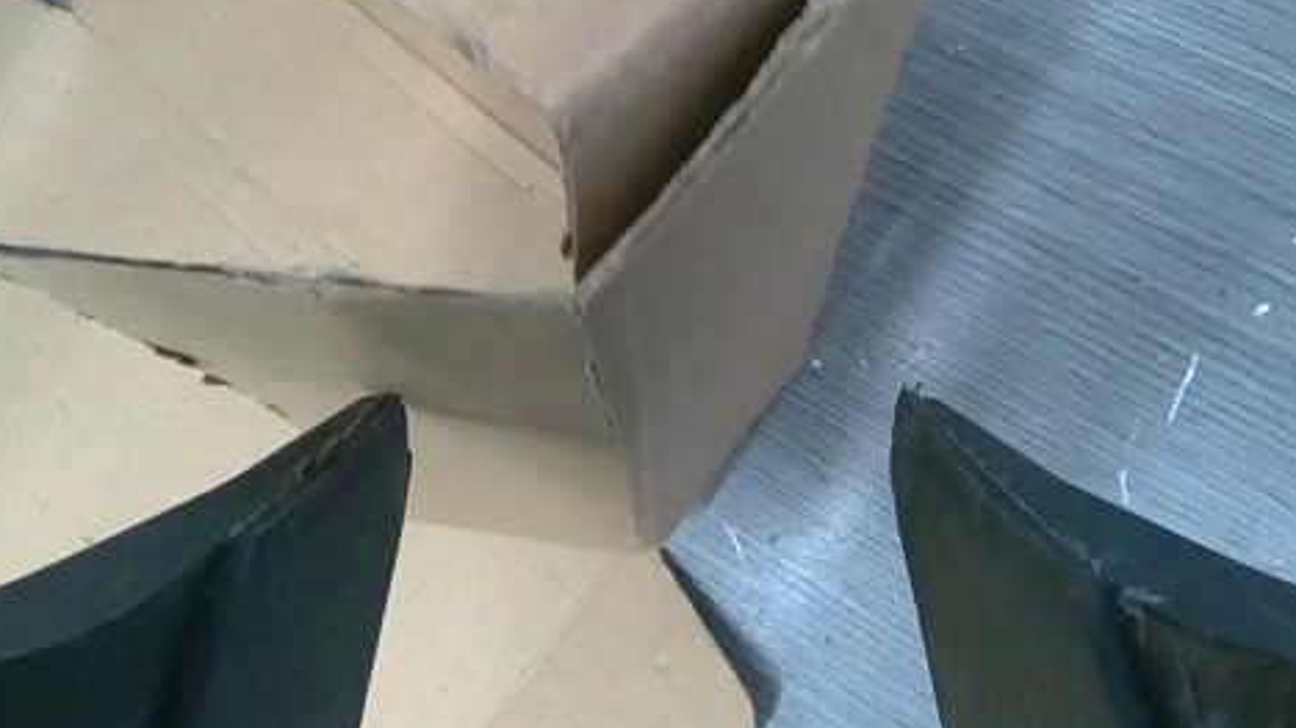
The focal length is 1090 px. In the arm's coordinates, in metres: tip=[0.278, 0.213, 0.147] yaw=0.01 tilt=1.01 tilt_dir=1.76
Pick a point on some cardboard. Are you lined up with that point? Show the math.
Cardboard: pixel (555, 701)
Where the gripper would land if lowered straight down: (793, 410)
Offset right in the picture ~ -0.066 m
Offset up in the picture ~ -0.077 m
Picture right, in the arm's axes = (cos(yaw), sin(yaw)) = (cos(0.01), sin(0.01)) = (1.000, 0.010)
Picture up, in the arm's axes = (-sin(yaw), cos(yaw)) = (-0.010, 1.000)
Move = offset right * picture right + offset up * picture up = -0.066 * (1.000, 0.010) + (-0.077) * (-0.010, 1.000) = (-0.065, -0.078) m
Goal = tip + move = (0.278, 0.213) + (-0.065, -0.078) = (0.213, 0.135) m
Distance to move = sqrt((-0.065)**2 + (-0.078)**2) = 0.102 m
Lined up (within 0.02 m)? 0.102 >= 0.02, so no
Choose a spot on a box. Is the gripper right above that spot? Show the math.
Box: pixel (433, 117)
Where the gripper would land if lowered straight down: (793, 410)
Offset right in the picture ~ -0.101 m
Offset up in the picture ~ 0.083 m
Picture right, in the arm's axes = (cos(yaw), sin(yaw)) = (cos(0.01), sin(0.01)) = (1.000, 0.010)
Picture up, in the arm's axes = (-sin(yaw), cos(yaw)) = (-0.010, 1.000)
Move = offset right * picture right + offset up * picture up = -0.101 * (1.000, 0.010) + 0.083 * (-0.010, 1.000) = (-0.102, 0.082) m
Goal = tip + move = (0.278, 0.213) + (-0.102, 0.082) = (0.176, 0.295) m
Distance to move = sqrt((-0.102)**2 + 0.082**2) = 0.131 m
Lined up (within 0.02 m)? 0.131 >= 0.02, so no
